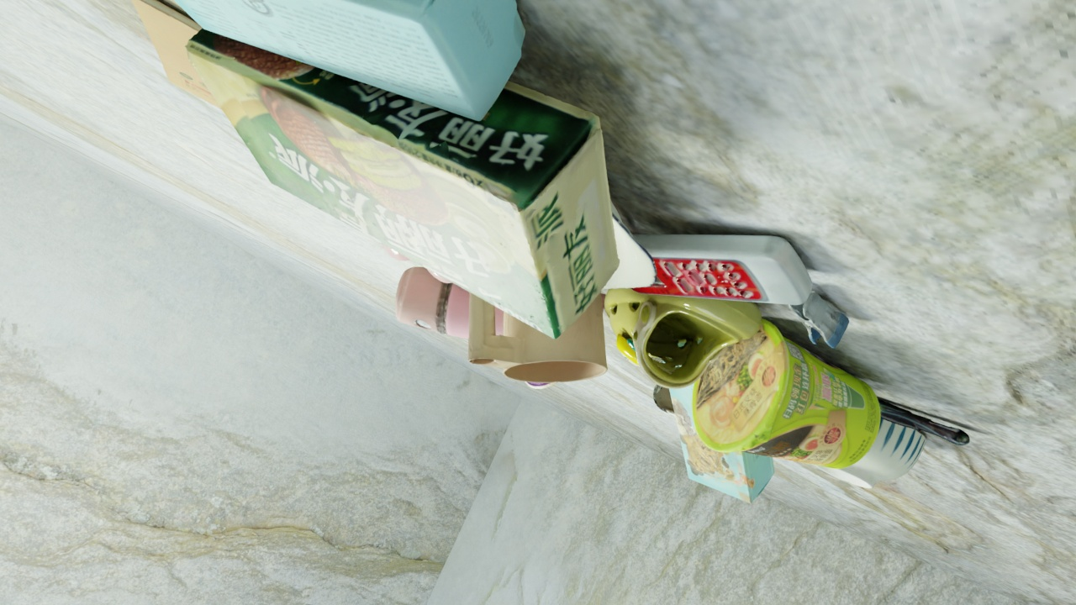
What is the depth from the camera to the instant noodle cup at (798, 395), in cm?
63.6
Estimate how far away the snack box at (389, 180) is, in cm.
41.8
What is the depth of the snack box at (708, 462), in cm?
75.4
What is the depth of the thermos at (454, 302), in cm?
75.5
